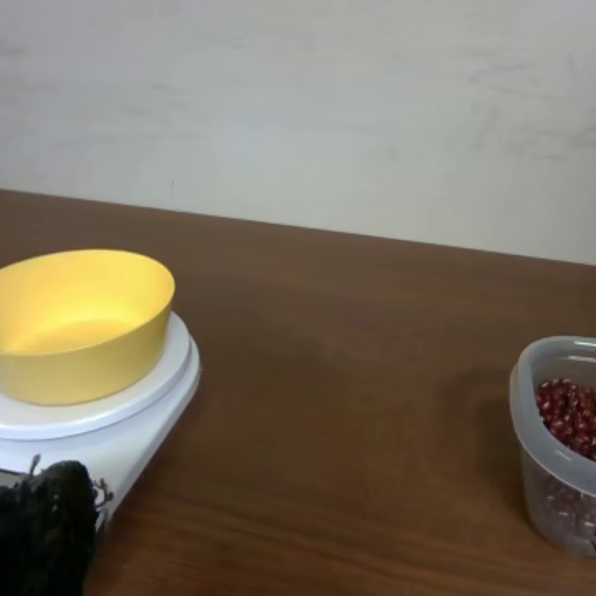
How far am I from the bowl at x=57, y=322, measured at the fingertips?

333 millimetres

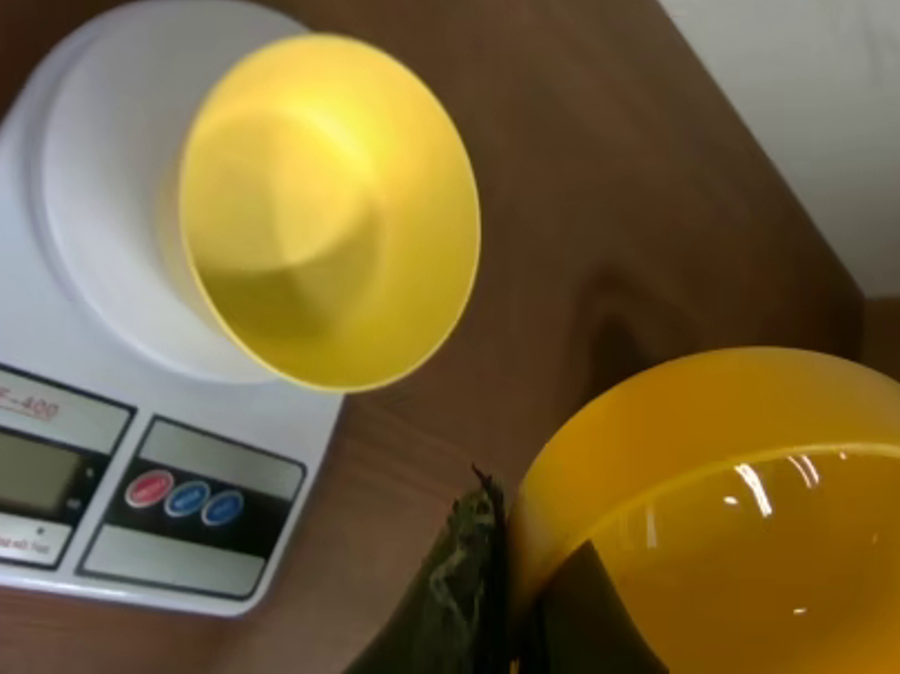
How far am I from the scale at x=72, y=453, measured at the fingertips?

203 millimetres

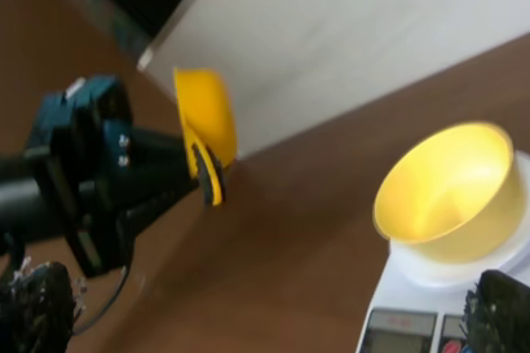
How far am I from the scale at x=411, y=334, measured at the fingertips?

273 millimetres

